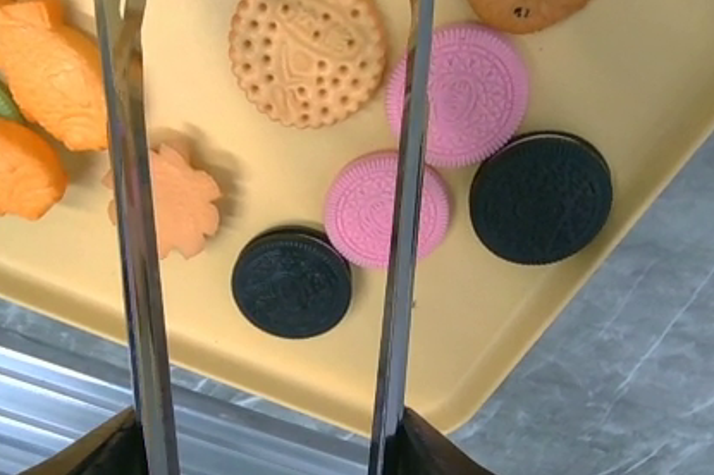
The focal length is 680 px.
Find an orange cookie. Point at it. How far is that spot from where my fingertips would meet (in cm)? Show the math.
Where the fingertips would meet: at (269, 421), depth ≈ 14.9 cm
Orange cookie: at (308, 38), depth ≈ 20.3 cm
Forward = object depth - fingertip depth = 20.3 - 14.9 = 5.4 cm
Right of the fingertips ≈ 1.0 cm
Down from the fingertips ≈ -10.8 cm
Distance = √(forward² + right² + down²) = √(5.4² + 1.0² + (-10.8)²) = 12.1 cm
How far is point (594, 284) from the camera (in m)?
0.259
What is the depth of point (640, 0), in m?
0.196
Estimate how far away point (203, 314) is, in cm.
28.4
